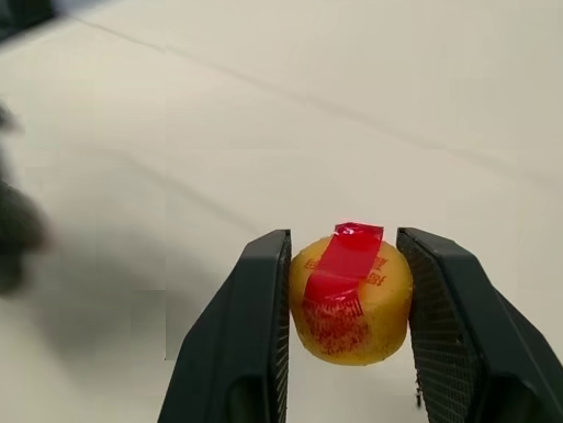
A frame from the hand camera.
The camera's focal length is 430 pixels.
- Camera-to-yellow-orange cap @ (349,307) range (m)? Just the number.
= 0.079
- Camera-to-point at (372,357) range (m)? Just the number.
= 0.083
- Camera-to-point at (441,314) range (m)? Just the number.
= 0.070
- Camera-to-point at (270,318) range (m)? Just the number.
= 0.066
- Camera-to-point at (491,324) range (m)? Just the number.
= 0.063
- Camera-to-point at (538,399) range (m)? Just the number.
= 0.057
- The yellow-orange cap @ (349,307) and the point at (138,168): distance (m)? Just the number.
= 0.289
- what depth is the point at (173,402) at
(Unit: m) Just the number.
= 0.060
